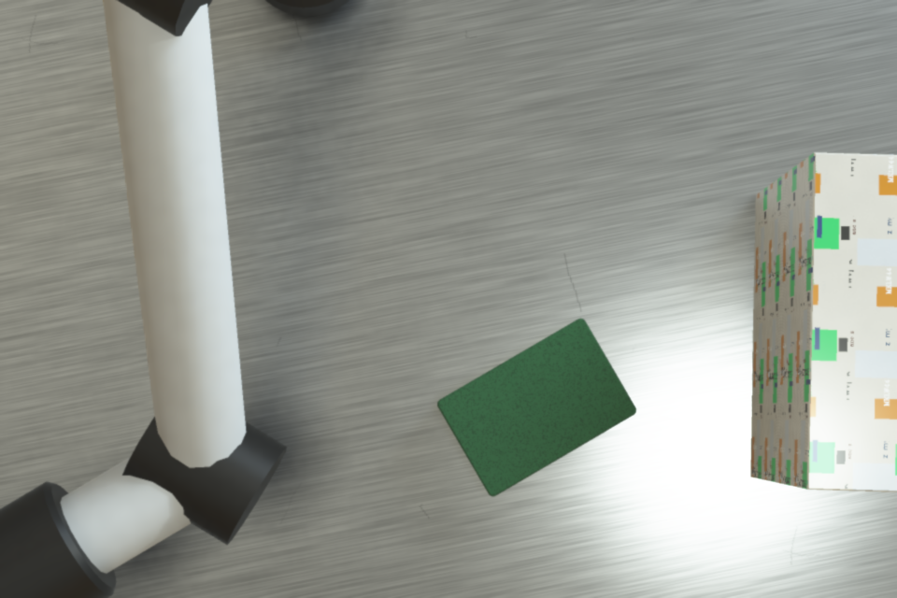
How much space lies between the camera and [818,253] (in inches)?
43.01

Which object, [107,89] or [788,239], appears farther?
[107,89]

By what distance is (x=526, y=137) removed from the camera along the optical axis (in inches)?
51.57

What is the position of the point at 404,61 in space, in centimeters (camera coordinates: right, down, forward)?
(-2.6, -13.8, 131.2)

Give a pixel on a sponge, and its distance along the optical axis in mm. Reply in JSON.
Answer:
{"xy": [536, 407], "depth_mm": 1263}

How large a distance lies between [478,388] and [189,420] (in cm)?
23.0

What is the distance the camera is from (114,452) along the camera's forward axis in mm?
1301

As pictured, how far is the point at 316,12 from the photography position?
1.300m

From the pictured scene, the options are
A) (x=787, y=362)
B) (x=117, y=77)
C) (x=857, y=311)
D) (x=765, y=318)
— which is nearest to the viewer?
(x=117, y=77)

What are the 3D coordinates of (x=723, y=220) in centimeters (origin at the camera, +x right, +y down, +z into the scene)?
(15.9, -4.6, 130.7)

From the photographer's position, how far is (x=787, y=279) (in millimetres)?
1173

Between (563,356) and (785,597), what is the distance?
19.1 centimetres

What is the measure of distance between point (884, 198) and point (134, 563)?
1.587ft

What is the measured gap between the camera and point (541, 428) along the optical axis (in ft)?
4.143

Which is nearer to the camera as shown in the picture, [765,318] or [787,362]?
[787,362]

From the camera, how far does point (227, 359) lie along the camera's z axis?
107.1cm

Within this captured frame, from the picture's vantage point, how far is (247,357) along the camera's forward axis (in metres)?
1.304

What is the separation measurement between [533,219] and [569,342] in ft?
0.276
